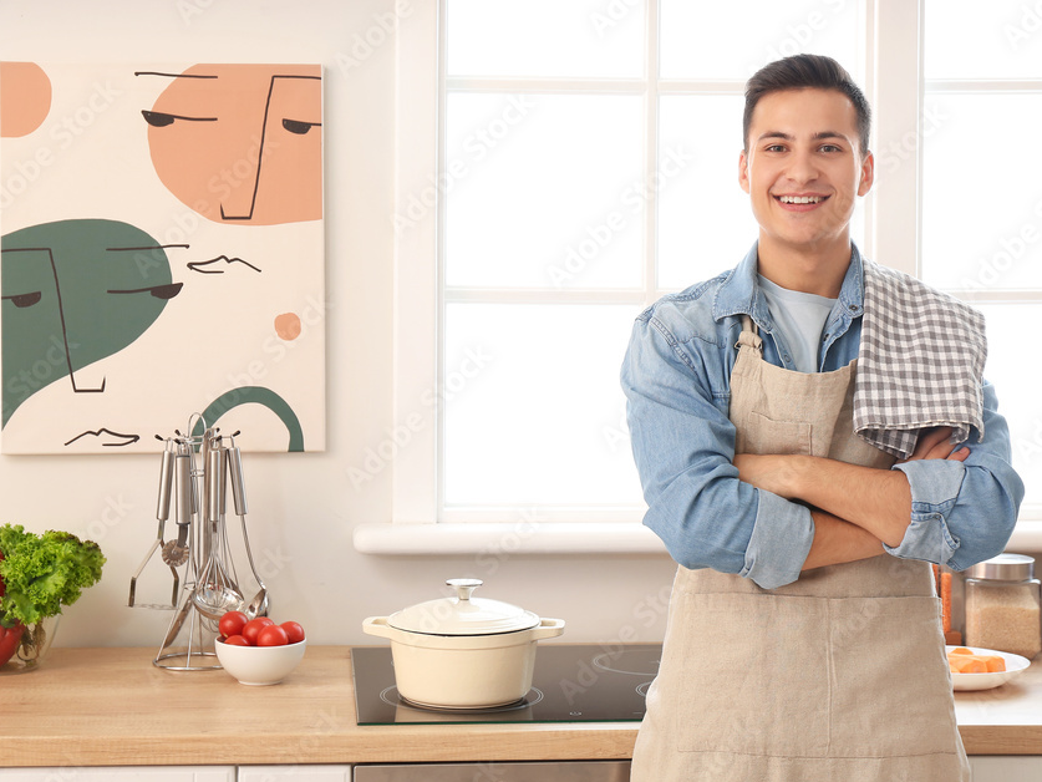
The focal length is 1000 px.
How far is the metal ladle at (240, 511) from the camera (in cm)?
194.1
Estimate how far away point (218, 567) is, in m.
1.91
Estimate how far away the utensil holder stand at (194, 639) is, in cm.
193.2
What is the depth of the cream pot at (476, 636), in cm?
160.9
